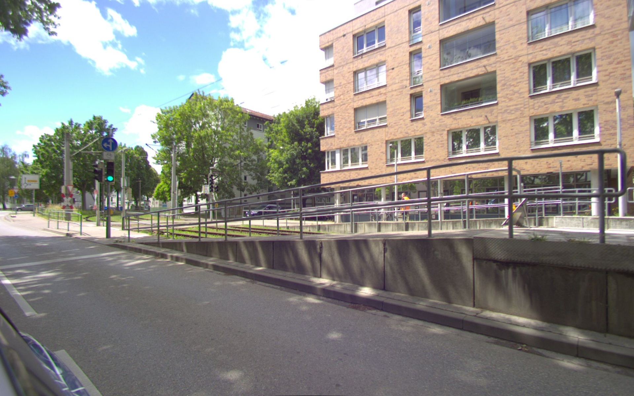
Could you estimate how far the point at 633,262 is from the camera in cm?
298

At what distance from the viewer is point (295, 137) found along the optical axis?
2968 centimetres

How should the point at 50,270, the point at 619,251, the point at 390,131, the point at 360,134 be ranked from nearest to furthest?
the point at 619,251
the point at 50,270
the point at 390,131
the point at 360,134

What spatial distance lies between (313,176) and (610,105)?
19679mm

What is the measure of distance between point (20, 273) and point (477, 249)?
9.21m

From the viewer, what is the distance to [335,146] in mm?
25883

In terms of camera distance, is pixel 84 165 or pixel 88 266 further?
pixel 84 165

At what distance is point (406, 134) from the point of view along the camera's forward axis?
21.9m

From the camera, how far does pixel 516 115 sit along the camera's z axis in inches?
696

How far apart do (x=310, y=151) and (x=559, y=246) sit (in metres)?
25.4

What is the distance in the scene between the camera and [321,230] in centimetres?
1748

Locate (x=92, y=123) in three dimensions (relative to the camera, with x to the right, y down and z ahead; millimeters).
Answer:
(-34827, -11292, 52364)

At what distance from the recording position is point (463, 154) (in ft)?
64.9

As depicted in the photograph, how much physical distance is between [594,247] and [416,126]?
19289 mm

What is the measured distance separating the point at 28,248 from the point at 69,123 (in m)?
49.1

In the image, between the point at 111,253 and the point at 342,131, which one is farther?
the point at 342,131

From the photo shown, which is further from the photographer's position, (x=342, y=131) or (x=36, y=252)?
(x=342, y=131)

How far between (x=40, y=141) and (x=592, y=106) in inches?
2441

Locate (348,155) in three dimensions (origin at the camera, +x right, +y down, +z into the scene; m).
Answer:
(2.83, -3.13, 25.39)

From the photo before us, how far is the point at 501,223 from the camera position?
1172cm

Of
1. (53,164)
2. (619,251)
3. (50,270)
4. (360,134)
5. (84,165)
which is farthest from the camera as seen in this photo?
(84,165)

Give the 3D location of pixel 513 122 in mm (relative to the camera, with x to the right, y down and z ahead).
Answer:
(10868, -3913, 17739)

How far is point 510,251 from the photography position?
11.9 ft
